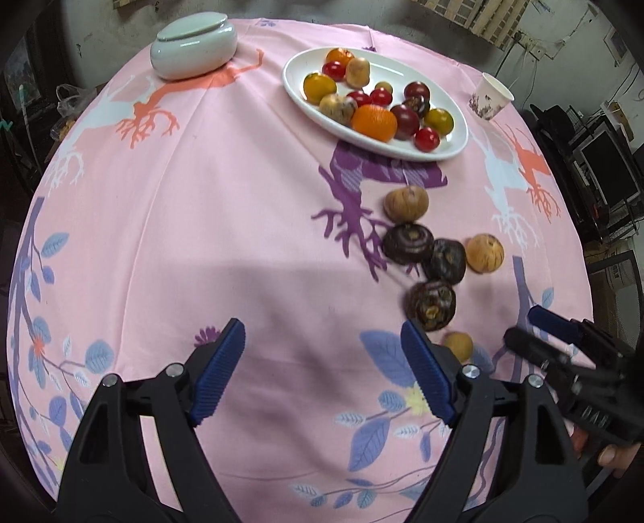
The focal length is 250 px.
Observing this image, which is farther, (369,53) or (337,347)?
(369,53)

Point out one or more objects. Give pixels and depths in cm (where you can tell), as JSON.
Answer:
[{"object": "paper cup", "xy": [490, 97], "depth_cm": 28.4}, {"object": "white plate", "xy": [450, 148], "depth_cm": 25.4}, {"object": "orange", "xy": [373, 121], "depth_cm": 21.3}, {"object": "pale green lidded jar", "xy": [194, 39]}]

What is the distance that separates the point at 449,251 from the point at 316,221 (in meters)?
0.122

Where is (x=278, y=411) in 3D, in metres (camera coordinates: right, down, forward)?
(-0.031, 0.114, 0.153)

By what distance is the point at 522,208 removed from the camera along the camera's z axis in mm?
276

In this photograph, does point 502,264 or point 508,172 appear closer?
point 502,264

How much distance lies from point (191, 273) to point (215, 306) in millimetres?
33

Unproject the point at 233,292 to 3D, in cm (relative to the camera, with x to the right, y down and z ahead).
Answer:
(-6.7, 2.7, 17.8)

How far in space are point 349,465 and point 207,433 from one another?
0.113 metres

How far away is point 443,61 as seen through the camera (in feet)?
1.318

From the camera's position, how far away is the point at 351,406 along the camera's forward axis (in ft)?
0.535

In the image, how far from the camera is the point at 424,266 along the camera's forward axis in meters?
0.207

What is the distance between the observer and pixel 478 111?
32.4cm

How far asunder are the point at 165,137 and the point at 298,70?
7.55 inches

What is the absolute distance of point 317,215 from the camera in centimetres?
21.2

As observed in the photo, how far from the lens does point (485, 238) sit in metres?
0.209

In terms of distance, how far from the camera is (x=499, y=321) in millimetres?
213

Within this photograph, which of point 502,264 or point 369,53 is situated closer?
point 502,264
